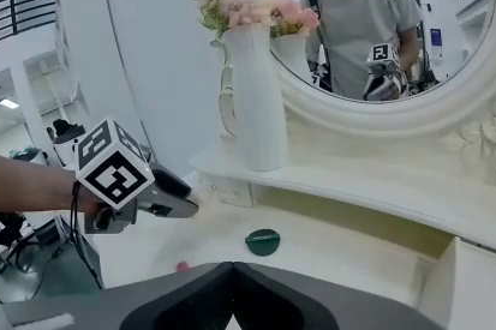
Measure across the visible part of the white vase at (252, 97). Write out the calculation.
Real size ~ 7.8 cm
Edges: (235, 100), (280, 94)
Apparent size = sqrt((280 - 235)**2 + (100 - 94)**2) = 45 px
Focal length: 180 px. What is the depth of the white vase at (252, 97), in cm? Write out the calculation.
Distance = focal length * real size / apparent size = 180 * 7.8 / 45 = 31.2 cm
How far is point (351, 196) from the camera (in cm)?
22.3
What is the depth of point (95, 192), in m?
0.177
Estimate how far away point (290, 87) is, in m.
0.302
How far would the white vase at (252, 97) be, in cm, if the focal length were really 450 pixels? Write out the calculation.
Distance = focal length * real size / apparent size = 450 * 7.8 / 45 = 78.0 cm
